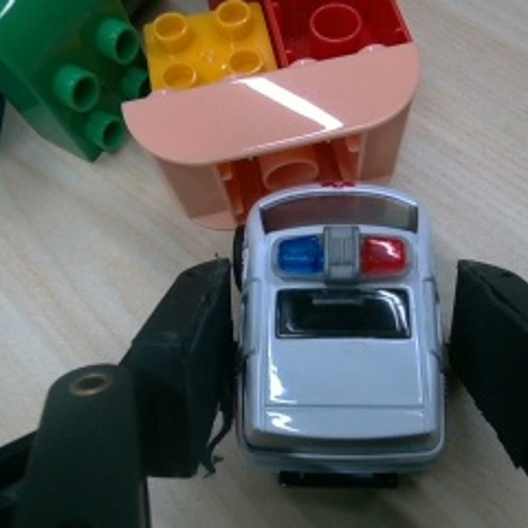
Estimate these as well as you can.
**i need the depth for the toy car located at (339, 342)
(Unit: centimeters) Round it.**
8 cm

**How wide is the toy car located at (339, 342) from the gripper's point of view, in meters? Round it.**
0.03 m

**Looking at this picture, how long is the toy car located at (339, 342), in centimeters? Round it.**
5 cm

